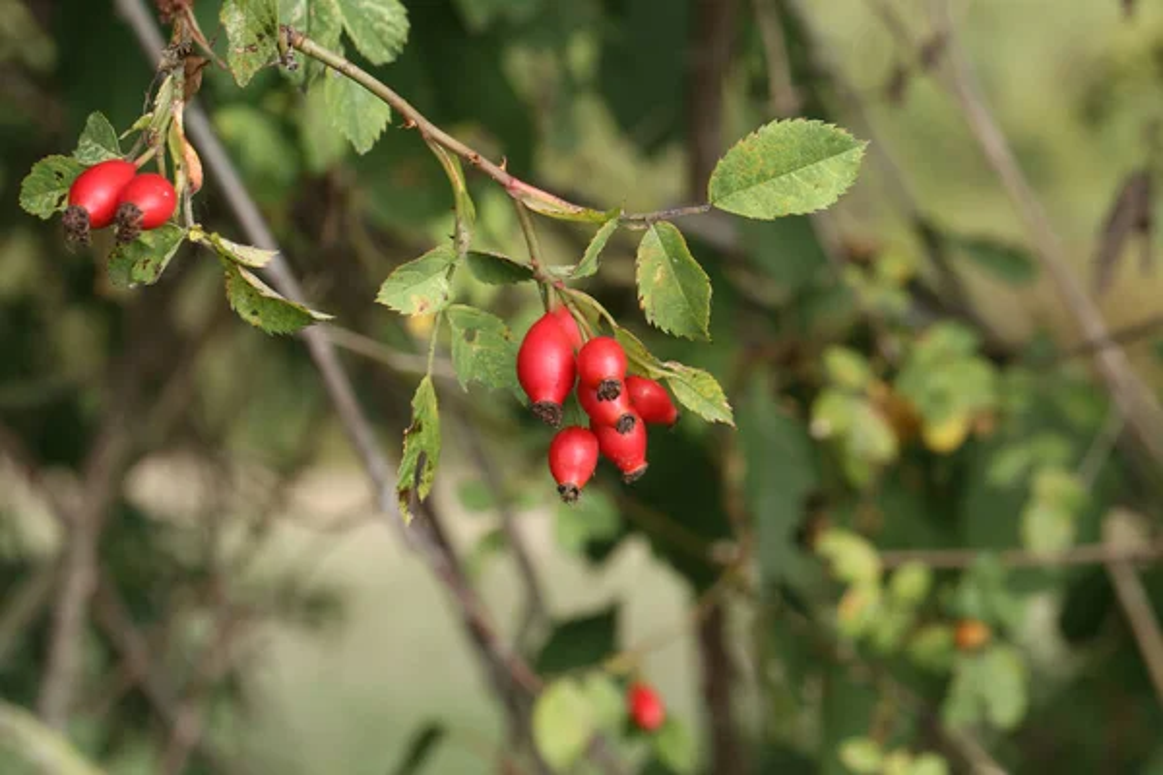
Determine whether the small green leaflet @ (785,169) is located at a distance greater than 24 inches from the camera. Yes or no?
no
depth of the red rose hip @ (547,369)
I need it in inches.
14.9 inches
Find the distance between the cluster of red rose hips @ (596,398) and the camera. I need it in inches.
14.9 inches
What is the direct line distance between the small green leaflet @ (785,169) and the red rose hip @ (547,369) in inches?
2.2 inches
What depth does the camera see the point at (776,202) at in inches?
15.1 inches
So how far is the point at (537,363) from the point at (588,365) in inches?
0.4 inches
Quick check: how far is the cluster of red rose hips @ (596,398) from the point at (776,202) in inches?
1.9 inches
